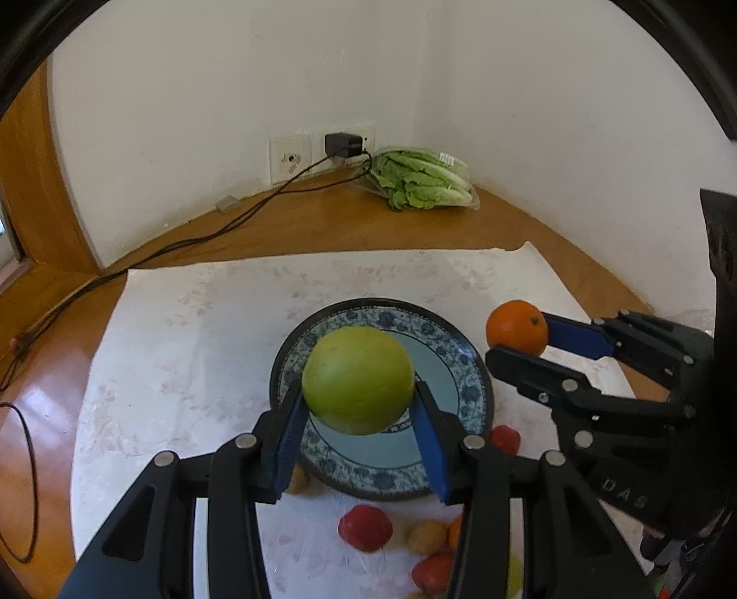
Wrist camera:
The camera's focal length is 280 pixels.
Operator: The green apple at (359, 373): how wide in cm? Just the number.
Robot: 4.4
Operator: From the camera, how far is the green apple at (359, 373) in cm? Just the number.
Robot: 9.8
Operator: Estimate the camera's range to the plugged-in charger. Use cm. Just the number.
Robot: 44.8
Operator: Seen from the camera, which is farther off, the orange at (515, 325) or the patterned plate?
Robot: patterned plate
